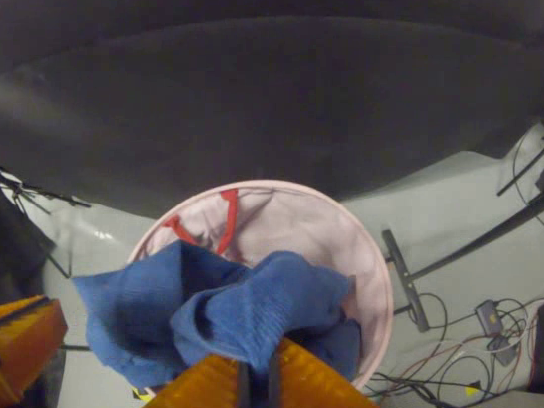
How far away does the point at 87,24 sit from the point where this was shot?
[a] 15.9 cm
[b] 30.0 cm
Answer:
b
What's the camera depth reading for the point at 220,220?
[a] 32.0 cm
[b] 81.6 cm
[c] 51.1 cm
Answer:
c
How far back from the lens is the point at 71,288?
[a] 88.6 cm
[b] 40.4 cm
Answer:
a
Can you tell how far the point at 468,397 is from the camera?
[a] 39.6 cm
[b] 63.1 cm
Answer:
b
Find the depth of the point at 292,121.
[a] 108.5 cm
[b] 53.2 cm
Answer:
b
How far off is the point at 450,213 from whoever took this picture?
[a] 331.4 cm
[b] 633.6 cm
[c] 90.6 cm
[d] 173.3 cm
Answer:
c
